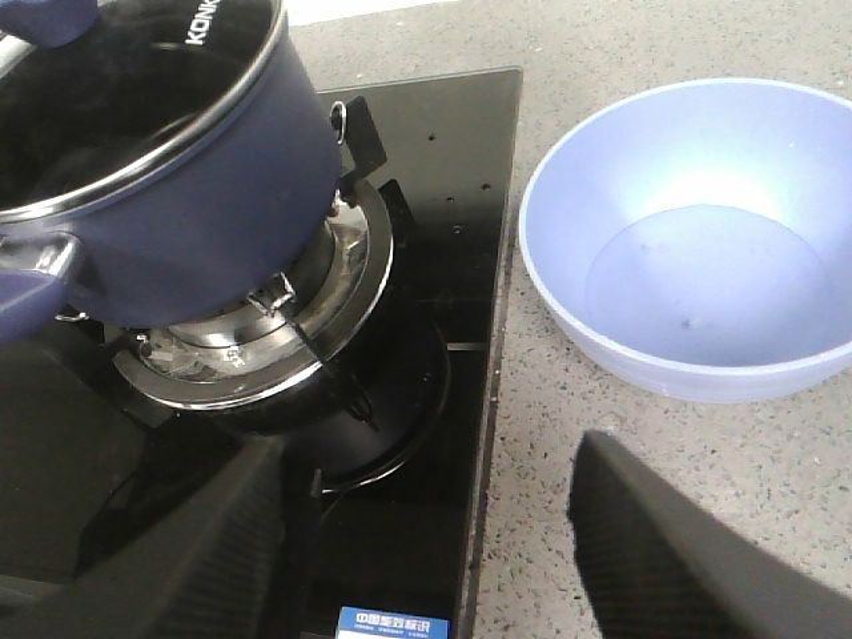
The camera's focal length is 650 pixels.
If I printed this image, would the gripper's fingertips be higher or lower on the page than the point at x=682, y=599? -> Higher.
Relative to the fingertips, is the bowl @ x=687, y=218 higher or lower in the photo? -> Higher.
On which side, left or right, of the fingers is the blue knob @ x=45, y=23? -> Left.
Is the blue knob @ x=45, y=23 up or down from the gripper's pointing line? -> Up.
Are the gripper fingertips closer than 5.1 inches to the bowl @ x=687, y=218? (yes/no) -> No.
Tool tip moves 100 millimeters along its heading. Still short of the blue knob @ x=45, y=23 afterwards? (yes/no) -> Yes.
